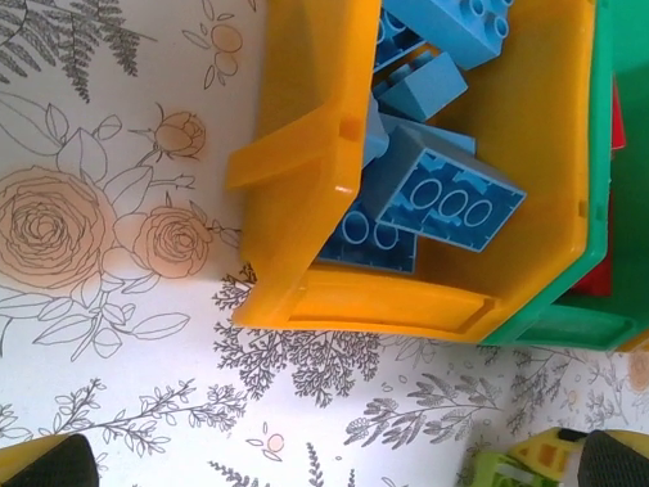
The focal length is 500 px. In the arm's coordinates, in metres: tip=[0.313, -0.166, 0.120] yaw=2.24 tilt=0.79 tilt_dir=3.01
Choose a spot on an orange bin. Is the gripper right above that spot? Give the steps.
Orange bin: at (523, 106)
Going straight down, the gripper lands at: (164, 386)
Offset right in the image: about 0.136 m
Offset up in the image: about 0.112 m
Image right, in the arm's axes = (cos(yaw), sin(yaw)) = (cos(2.24), sin(2.24)) = (-0.620, 0.784)
Image up, in the arm's axes = (-sin(yaw), cos(yaw)) = (-0.784, -0.620)
Move = offset right * image right + offset up * image up = 0.136 * (-0.620, 0.784) + 0.112 * (-0.784, -0.620) = (-0.172, 0.037) m
Target = tip + move = (0.313, -0.166) + (-0.172, 0.037) = (0.141, -0.129) m
Length of the move = sqrt((-0.172)^2 + 0.037^2) = 0.176 m
Lined up (within 0.02 m)? 0.176 >= 0.02, so no
